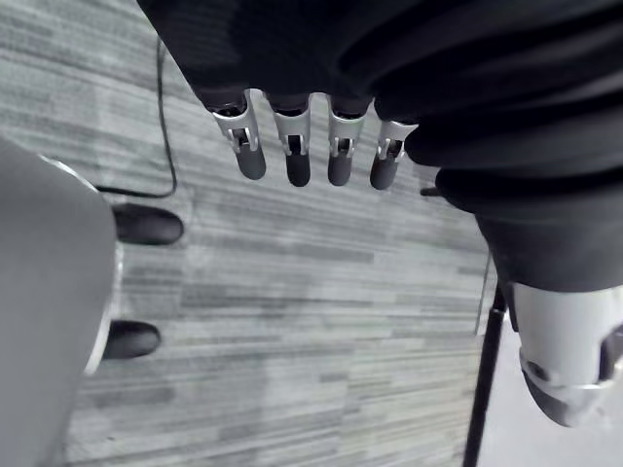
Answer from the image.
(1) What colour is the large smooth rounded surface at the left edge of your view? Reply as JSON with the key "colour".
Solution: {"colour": "grey"}
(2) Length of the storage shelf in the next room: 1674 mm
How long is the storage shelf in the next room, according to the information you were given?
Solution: The storage shelf in the next room is 1674 mm long.
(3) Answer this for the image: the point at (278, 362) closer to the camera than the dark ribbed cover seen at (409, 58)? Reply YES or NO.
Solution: NO
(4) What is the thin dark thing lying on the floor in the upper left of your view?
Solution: It is a thin black cable.
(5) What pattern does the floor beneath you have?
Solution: Streaky, plank-like stripes
